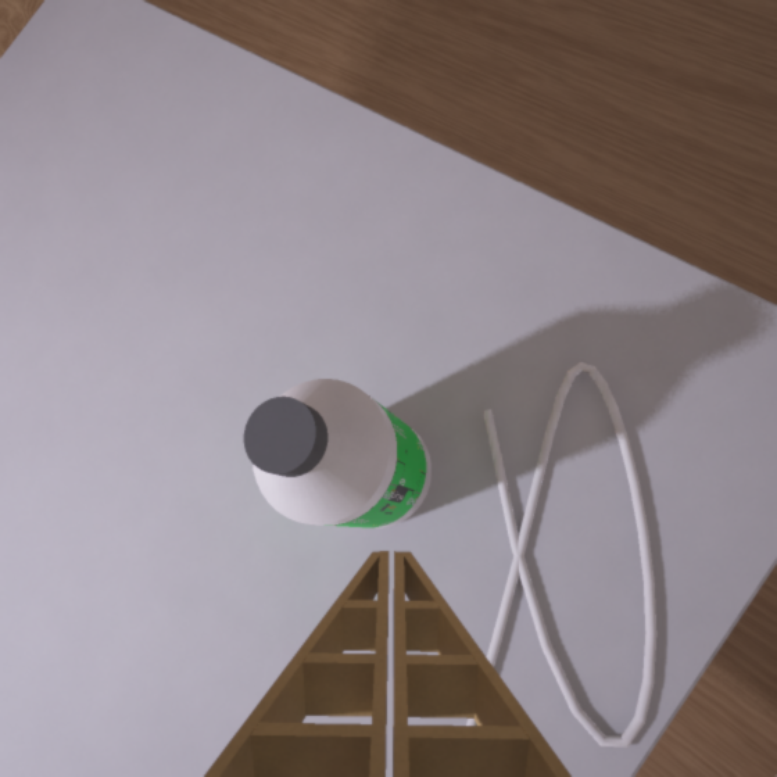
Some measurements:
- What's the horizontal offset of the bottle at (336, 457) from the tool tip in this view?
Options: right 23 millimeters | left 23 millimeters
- left 23 millimeters
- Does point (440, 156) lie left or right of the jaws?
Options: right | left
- right
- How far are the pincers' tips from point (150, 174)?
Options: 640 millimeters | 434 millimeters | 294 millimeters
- 434 millimeters
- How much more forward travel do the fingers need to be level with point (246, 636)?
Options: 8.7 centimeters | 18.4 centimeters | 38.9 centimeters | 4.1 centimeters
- 18.4 centimeters
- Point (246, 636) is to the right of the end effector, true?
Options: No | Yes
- No
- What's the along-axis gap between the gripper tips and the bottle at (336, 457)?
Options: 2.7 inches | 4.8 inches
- 4.8 inches
